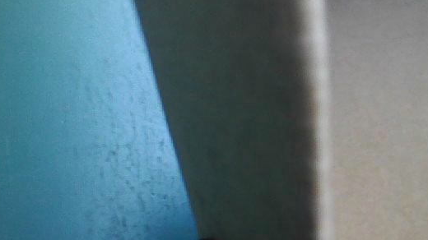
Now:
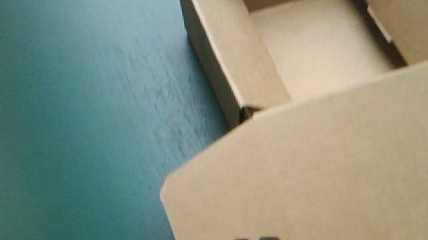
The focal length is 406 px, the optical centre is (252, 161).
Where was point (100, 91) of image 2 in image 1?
[27, 128]
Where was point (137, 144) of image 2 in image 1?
[57, 225]
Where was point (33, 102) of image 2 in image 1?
out of view
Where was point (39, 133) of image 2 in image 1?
out of view
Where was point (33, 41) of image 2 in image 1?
out of view
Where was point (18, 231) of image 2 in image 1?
out of view
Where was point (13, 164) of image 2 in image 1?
out of view
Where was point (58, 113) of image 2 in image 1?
out of view
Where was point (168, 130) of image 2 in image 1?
[108, 213]
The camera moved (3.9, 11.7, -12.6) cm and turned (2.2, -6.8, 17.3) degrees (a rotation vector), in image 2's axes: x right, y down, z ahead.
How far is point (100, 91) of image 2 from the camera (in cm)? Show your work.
Match in image 1: (27, 128)
Lens distortion: small
Without the rotation = (27, 128) rotated by (-2.2, 6.8, -17.3) degrees = (88, 202)
Disparity in y = 202 - 91 = 111 px
Pixels from centre = 202 - 161 = 41 px
Depth = (focal length * move down - pixels from centre * move ahead) / disparity = (406 * 11.7 - 41 * (-12.6)) / 111 = (4750.2 - (-516.6)) / 111 = 5266.8 / 111 = 47.4 cm
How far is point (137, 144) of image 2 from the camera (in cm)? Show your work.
Match in image 1: (57, 225)
Lens distortion: small
Without the rotation = (57, 225) rotated by (-2.2, 6.8, -17.3) degrees = (140, 284)
Disparity in y = 284 - 144 = 140 px
Pixels from centre = 284 - 161 = 123 px
Depth = (focal length * move down - pixels from centre * move ahead) / disparity = (406 * 11.7 - 123 * (-12.6)) / 140 = (4750.2 - (-1549.8)) / 140 = 6300 / 140 = 45.0 cm
